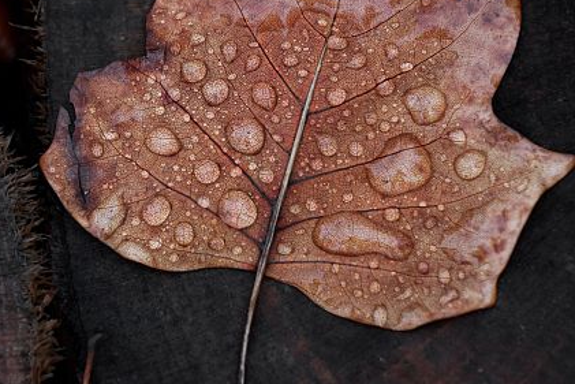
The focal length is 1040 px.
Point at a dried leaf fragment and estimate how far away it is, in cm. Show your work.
Position in the image: (312, 120)
Edge pixels: (78, 75), (557, 178)
Span in the image = sqrt((557 - 78)^2 + (178 - 75)^2) = 490 px
True span: about 10.3 cm
Distance from the camera = focal length * true span / span in the image = 1040 * 10.3 / 490 = 21.9 cm
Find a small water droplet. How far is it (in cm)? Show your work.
Position in the image: (400, 167)
Edge pixels: (373, 186), (424, 149)
Span in the image = sqrt((424 - 373)^2 + (186 - 149)^2) = 63 px
True span: about 1.3 cm
Distance from the camera = focal length * true span / span in the image = 1040 * 1.3 / 63 = 21.5 cm
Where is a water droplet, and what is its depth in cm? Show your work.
Position in the image: (359, 237)
Edge pixels: (314, 228), (411, 246)
Span in the image = sqrt((411 - 314)^2 + (246 - 228)^2) = 99 px
True span: about 2.1 cm
Distance from the camera = focal length * true span / span in the image = 1040 * 2.1 / 99 = 22.1 cm
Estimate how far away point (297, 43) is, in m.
0.221
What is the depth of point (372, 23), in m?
0.220
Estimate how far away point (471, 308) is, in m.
0.212
